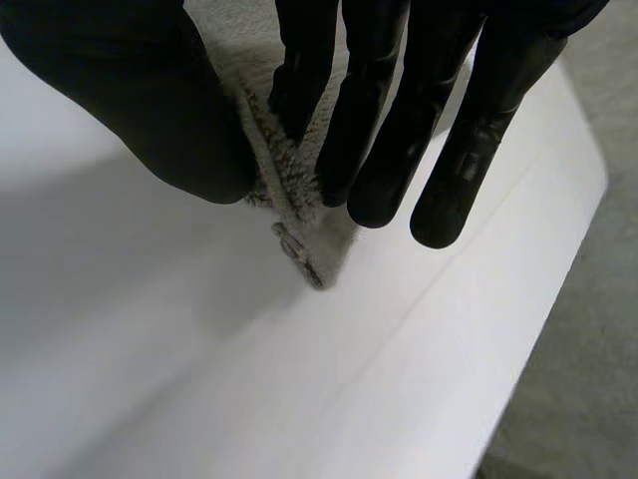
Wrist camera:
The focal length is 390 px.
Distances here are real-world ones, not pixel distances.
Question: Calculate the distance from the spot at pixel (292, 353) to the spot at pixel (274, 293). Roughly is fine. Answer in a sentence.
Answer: As the crow flies, the spot at pixel (292, 353) to the spot at pixel (274, 293) is 3 centimetres.

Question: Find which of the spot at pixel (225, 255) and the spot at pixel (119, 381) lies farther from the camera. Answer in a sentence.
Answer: Of the pair the spot at pixel (225, 255) and the spot at pixel (119, 381), the one farther out is the spot at pixel (225, 255).

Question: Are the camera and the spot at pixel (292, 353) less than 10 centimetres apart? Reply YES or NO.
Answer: NO

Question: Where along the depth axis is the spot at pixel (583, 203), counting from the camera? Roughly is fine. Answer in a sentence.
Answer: The distance from the camera to the spot at pixel (583, 203) is 53 centimetres.

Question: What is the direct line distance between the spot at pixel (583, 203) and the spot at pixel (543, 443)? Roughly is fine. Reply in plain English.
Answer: Straight-line distance, the spot at pixel (583, 203) to the spot at pixel (543, 443): 79 centimetres.

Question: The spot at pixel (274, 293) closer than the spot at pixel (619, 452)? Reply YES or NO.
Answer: YES

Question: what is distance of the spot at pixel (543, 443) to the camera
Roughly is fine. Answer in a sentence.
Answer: The camera depth at the spot at pixel (543, 443) is 101 centimetres.

